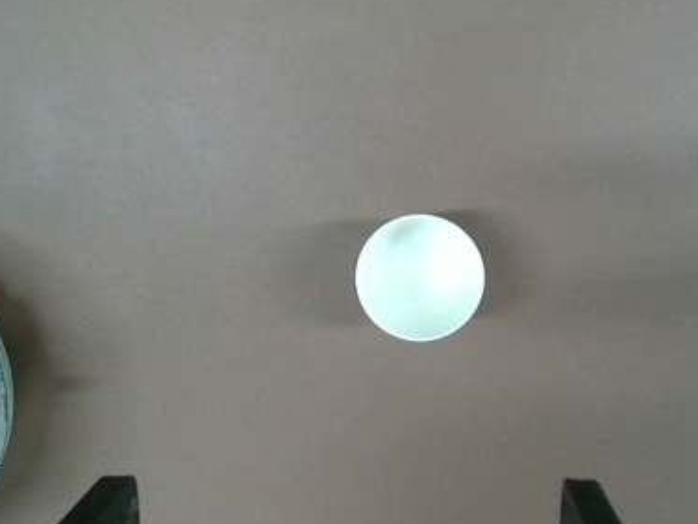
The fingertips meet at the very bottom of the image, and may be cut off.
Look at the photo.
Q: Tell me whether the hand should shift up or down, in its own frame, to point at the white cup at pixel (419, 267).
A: up
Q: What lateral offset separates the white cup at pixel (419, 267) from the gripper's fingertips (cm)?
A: right by 2.5 cm
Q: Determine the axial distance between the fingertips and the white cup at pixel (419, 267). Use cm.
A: 27.2 cm
